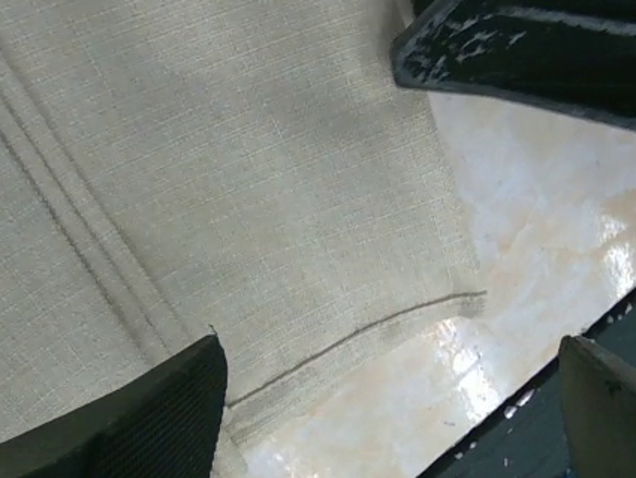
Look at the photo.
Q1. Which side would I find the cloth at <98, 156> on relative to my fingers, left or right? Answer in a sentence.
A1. That's left.

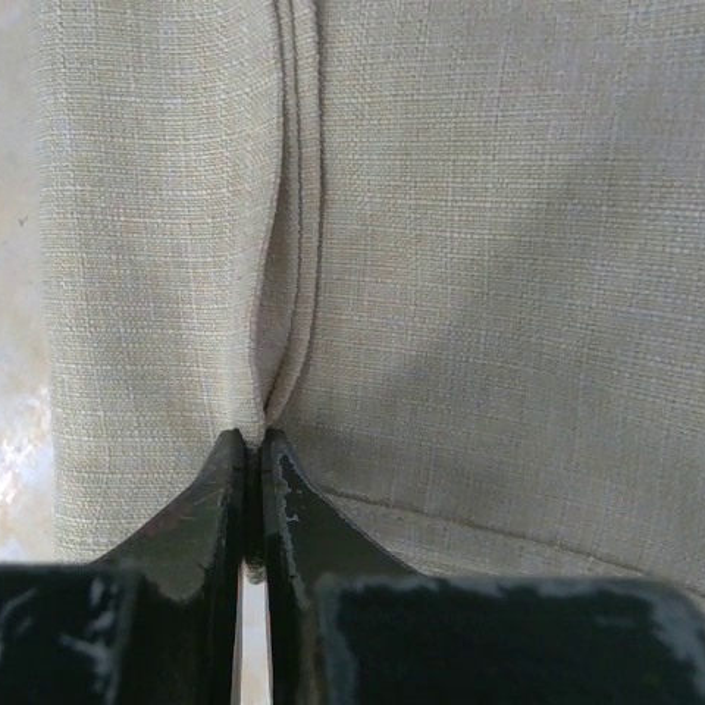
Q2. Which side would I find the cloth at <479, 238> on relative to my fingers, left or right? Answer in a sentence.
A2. That's right.

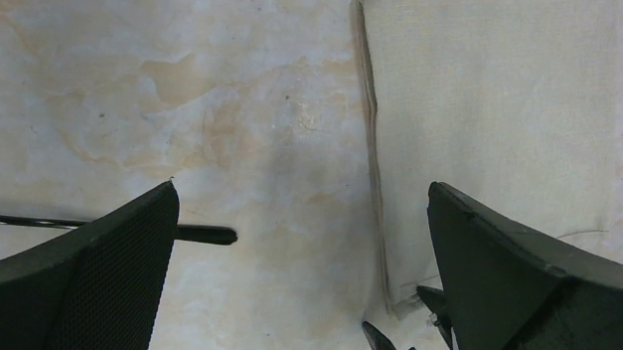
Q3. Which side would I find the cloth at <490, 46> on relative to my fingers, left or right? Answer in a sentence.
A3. That's right.

